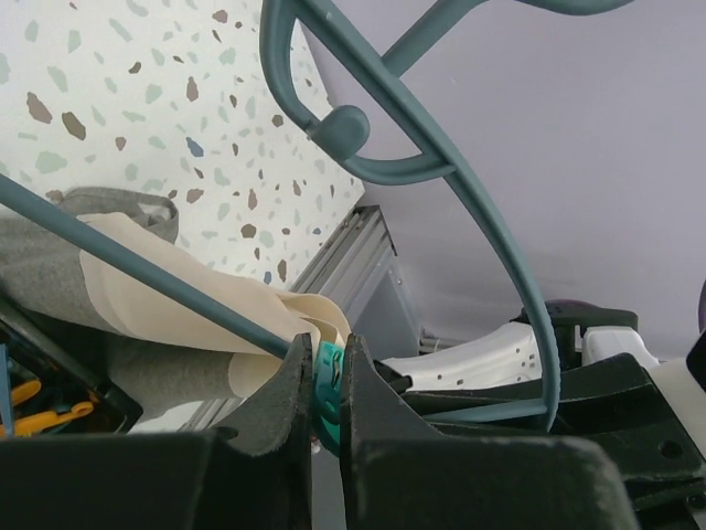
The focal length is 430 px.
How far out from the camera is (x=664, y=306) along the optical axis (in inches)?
22.72

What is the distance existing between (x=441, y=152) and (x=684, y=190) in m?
0.505

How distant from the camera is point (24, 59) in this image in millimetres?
288

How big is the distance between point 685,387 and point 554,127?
36.6cm

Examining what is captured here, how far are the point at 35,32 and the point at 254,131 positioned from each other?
0.202 metres

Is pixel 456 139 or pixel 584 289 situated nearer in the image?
pixel 456 139

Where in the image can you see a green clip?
(327,388)

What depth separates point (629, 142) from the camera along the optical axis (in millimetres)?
463

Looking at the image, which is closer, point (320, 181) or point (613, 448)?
point (613, 448)

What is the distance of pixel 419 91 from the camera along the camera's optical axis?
0.525 m

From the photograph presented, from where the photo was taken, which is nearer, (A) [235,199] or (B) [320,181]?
(A) [235,199]

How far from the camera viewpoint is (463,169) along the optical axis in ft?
0.349

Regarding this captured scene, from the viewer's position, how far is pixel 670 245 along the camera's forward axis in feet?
1.703

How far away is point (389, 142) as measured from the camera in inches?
23.21

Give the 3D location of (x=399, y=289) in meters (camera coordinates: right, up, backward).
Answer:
(0.068, -0.036, -0.739)

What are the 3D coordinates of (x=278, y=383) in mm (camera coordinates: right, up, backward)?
(-19, -27, -99)

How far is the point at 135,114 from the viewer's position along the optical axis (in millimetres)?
352

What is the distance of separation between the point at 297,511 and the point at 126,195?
322mm
